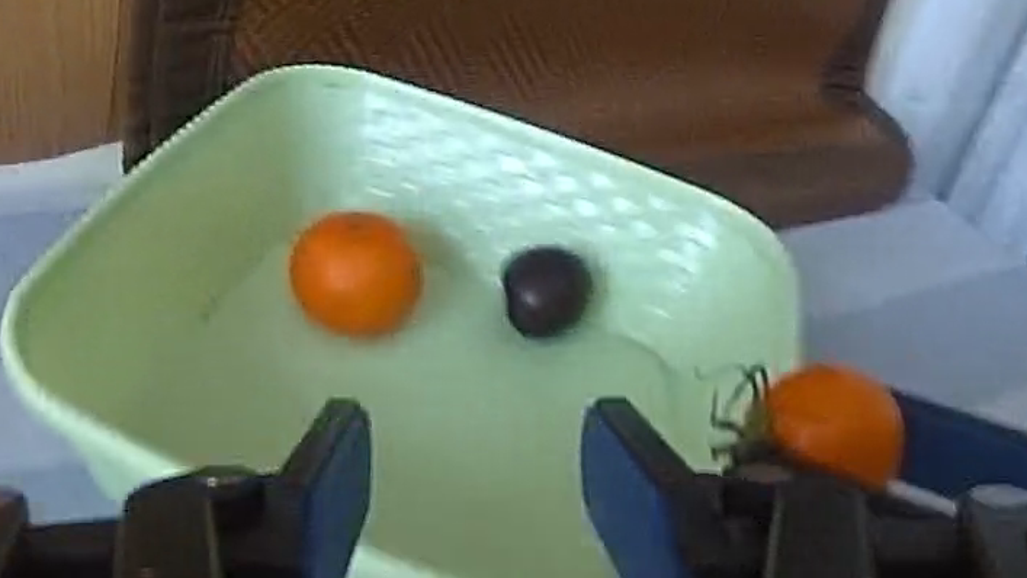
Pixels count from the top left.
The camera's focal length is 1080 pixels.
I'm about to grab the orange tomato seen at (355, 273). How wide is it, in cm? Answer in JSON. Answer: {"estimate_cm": 3.8}
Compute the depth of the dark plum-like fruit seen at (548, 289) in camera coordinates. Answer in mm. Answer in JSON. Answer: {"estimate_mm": 315}
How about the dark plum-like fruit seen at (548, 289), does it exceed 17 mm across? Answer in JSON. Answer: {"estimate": true}
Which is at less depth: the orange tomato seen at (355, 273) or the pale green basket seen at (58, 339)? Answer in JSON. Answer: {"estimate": "pale green basket"}
